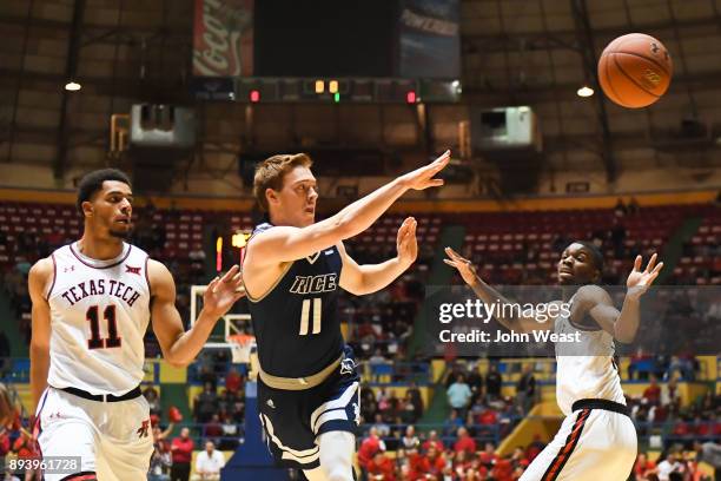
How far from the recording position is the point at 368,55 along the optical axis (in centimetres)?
2223

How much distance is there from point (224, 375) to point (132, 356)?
54.1ft

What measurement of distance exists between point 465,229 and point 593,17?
6615mm

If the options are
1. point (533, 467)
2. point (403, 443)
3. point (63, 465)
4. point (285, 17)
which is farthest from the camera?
point (285, 17)

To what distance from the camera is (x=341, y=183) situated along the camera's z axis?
3075 centimetres

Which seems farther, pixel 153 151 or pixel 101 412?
pixel 153 151

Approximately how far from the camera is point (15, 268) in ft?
86.9

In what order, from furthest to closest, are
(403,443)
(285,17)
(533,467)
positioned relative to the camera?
(285,17) → (403,443) → (533,467)

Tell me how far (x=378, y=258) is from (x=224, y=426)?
31.5 feet

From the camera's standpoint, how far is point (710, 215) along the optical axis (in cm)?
2878

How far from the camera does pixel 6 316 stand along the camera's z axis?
25.4 meters

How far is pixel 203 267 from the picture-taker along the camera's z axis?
91.4 feet

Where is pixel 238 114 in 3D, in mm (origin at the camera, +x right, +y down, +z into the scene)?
(-3416, -3515, 30438)

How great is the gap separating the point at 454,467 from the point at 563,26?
52.0 feet

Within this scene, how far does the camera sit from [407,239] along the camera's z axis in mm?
6258

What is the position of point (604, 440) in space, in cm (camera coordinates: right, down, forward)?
(140, 114, 620)

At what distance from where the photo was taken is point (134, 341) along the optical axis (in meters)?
5.79

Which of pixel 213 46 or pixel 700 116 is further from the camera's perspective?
pixel 700 116

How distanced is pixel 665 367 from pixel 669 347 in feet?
2.87

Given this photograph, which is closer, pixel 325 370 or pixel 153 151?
pixel 325 370

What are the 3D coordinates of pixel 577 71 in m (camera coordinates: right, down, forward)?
(6.00, -4.67, 30.00)

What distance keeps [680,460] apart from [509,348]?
21.6ft

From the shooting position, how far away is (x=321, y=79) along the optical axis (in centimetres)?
2247
